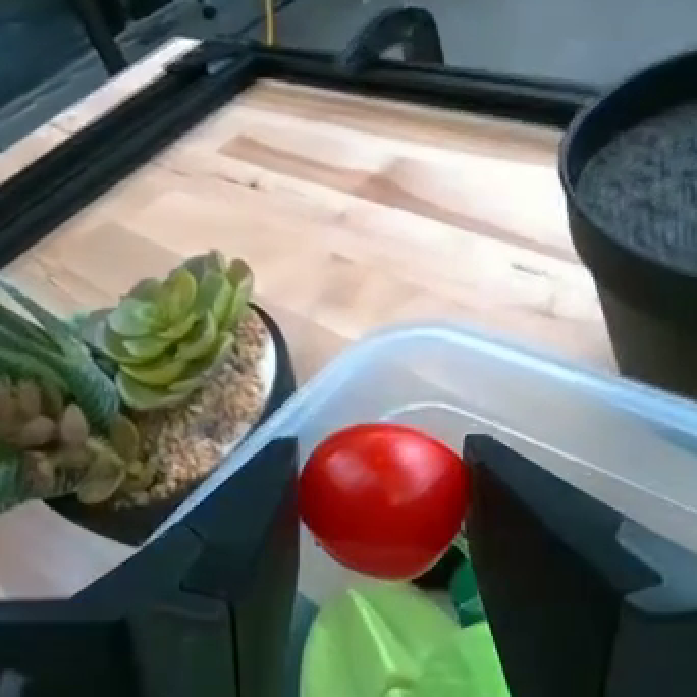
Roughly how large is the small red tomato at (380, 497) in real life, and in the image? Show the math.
Real span ≈ 2.5 cm
Edge pixels: (306, 461), (456, 535)
Apparent span = √((456 - 306)² + (535 - 461)²) = 167 px
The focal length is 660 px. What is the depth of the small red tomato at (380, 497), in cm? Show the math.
Depth = focal length · real span / apparent span = 660 · 2.5 / 167 = 9.9 cm
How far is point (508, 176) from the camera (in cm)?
36.6
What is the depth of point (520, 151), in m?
0.38
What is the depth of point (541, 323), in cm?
28.7
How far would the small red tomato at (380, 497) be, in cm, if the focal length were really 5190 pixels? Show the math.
Depth = focal length · real span / apparent span = 5190 · 2.5 / 167 = 77.7 cm
